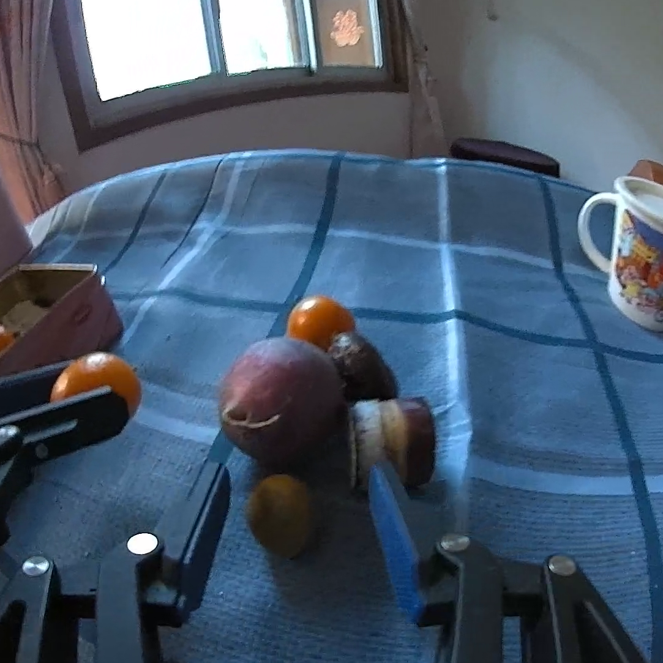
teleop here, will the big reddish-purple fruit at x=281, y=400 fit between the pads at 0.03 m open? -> No.
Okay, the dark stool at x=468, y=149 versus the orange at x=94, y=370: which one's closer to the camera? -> The orange is nearer.
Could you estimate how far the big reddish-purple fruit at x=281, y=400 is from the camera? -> Around 12.5 cm.
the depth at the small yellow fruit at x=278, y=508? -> Depth: 11.9 cm.
